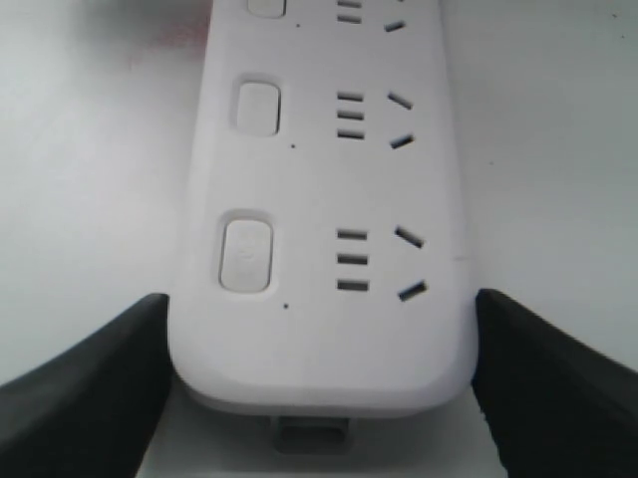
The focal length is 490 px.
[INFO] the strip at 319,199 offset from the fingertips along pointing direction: 5 mm.
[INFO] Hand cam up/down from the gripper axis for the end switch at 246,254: Up.
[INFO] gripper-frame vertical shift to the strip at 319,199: Up: 36 mm.
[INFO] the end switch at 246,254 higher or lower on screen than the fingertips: Higher.
